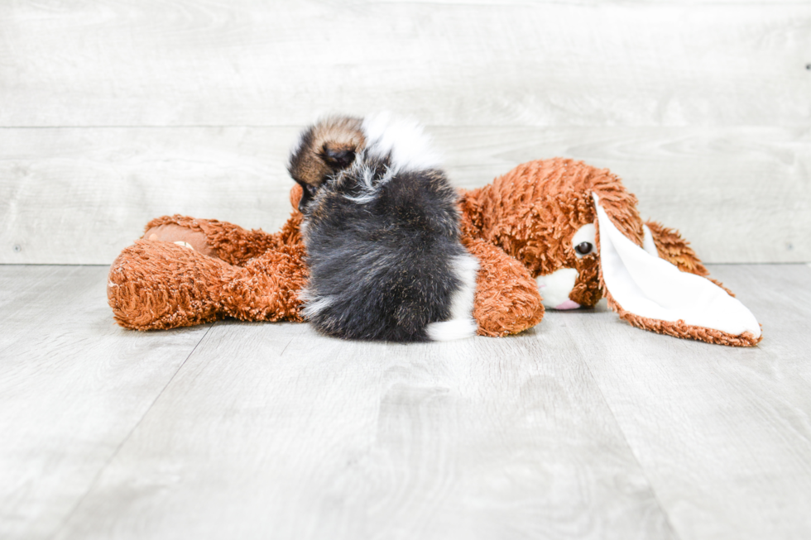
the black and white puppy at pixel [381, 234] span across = 4.5 inches
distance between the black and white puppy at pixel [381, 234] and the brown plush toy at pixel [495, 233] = 4.8 inches
